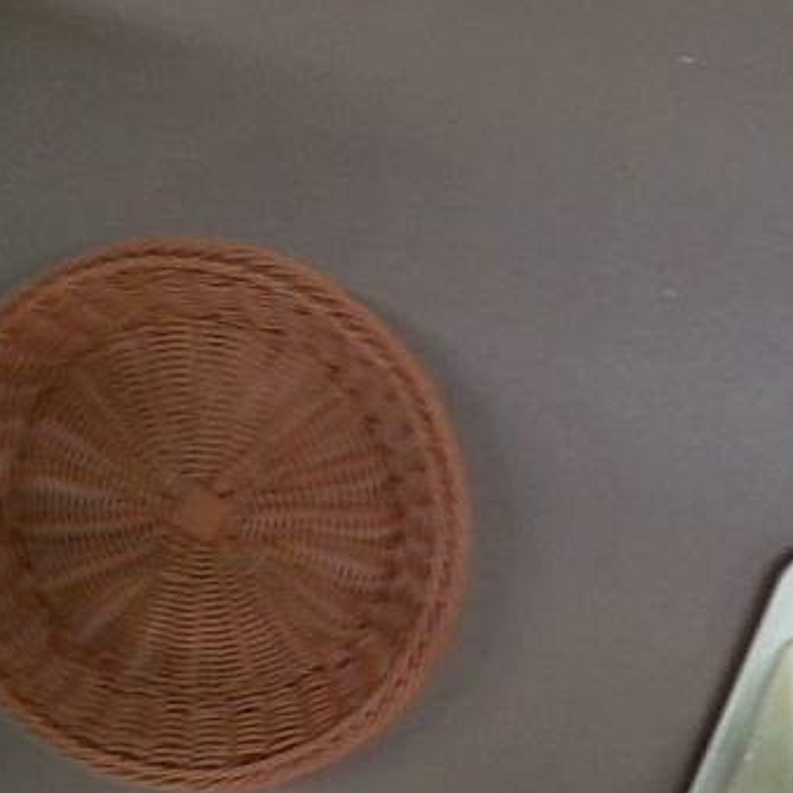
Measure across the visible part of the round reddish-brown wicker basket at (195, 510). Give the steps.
Real span ≈ 29.0 cm
Opposite edges: (192, 240), (192, 789)
Apparent span = 789 - 240 = 549 px
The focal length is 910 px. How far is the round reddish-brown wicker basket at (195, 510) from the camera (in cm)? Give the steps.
Distance from the camera = focal length * real span / apparent span = 910 * 29.0 / 549 = 48.1 cm
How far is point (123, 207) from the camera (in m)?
0.497
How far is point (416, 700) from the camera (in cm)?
54.2
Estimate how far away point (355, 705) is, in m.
0.493
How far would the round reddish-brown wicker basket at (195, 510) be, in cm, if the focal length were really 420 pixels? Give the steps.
Distance from the camera = focal length * real span / apparent span = 420 * 29.0 / 549 = 22.2 cm
